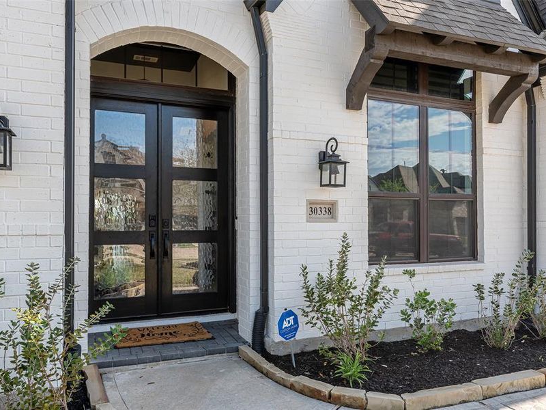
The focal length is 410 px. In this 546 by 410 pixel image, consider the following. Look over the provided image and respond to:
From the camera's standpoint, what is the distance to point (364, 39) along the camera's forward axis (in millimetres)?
4133

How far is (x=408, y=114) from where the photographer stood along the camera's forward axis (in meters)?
4.50

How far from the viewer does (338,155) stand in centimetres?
372

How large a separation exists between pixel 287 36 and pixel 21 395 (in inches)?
133

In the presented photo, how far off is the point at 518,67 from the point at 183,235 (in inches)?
150

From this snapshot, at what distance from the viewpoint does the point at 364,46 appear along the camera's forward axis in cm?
391

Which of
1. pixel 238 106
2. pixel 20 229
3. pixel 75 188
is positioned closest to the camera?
pixel 20 229

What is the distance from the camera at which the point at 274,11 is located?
3.64 m

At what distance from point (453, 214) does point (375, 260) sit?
46.1 inches

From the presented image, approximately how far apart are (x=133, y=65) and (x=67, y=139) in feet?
5.77

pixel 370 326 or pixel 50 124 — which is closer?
pixel 50 124

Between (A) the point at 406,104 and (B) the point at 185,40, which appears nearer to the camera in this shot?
(B) the point at 185,40

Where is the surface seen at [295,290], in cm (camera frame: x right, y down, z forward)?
(20, 77, 374)

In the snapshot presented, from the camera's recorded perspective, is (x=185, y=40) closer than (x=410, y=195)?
Yes

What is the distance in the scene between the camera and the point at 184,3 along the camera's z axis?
3.52 metres

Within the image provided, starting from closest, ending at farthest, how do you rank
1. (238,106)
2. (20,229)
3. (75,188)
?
(20,229) → (75,188) → (238,106)

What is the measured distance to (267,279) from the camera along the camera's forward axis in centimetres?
373

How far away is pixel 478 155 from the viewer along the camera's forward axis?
15.5 ft

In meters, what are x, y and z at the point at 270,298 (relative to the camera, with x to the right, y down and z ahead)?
(-0.02, 0.84, 3.71)

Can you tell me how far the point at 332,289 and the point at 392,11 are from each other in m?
2.43

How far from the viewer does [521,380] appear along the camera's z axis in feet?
10.6

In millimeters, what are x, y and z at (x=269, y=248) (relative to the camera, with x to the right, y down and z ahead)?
(-29, 391, 3723)

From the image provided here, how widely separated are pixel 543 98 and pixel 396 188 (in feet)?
6.92
